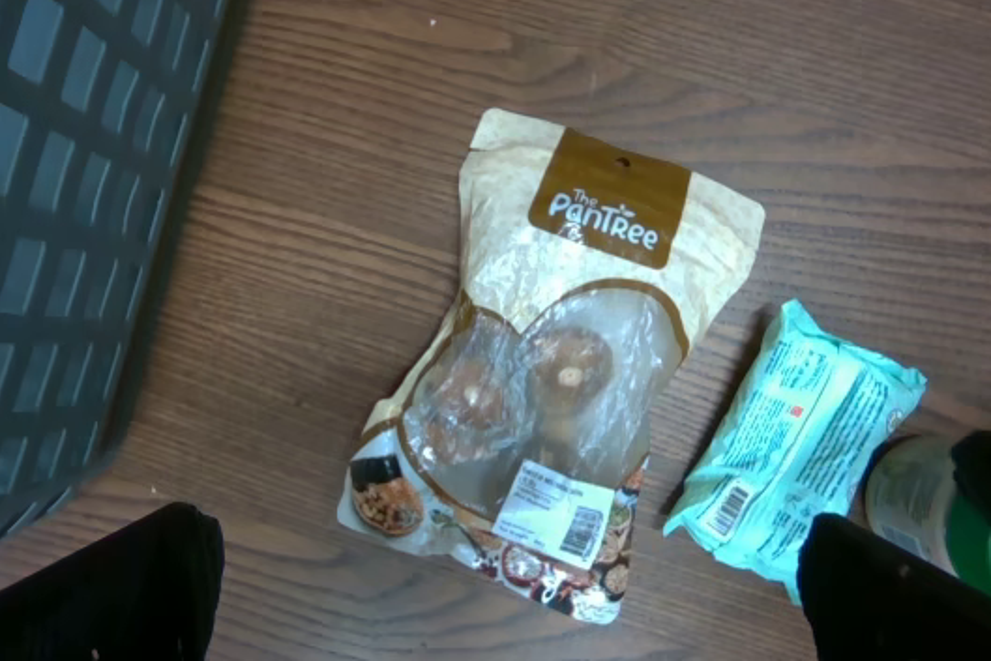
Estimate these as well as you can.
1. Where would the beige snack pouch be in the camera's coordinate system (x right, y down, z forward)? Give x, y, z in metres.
(0.048, -0.039, 0.284)
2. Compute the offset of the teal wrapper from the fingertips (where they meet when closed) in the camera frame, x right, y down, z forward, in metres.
(0.152, -0.001, 0.187)
